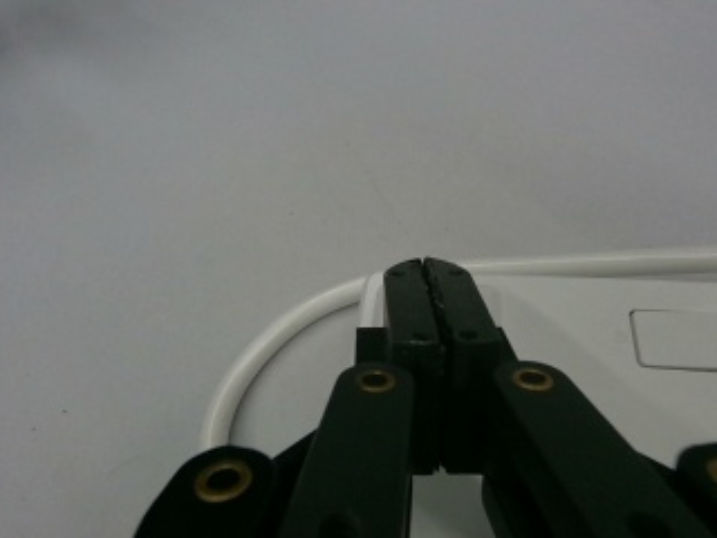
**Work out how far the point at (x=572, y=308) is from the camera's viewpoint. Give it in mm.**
109

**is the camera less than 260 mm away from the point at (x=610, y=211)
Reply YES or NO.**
YES

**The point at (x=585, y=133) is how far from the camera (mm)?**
173

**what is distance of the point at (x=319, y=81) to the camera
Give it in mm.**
218

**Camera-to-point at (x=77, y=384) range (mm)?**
151

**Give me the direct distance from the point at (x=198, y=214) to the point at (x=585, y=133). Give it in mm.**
145

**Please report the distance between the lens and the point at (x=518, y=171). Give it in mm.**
168

